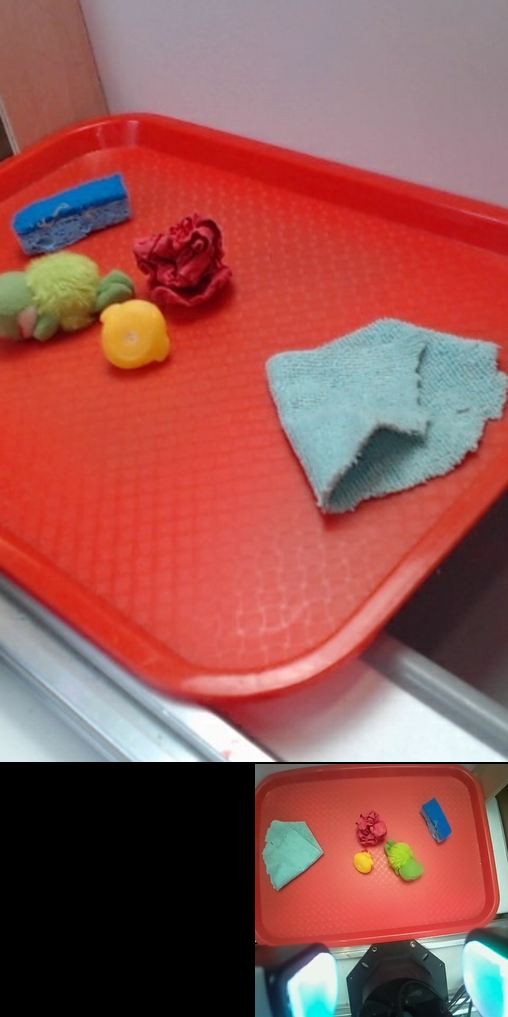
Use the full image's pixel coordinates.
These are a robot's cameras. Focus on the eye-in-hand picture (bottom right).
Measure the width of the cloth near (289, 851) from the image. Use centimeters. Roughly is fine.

My estimate is 9 centimeters.

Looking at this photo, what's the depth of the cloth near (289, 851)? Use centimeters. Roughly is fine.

That's 26 centimeters.

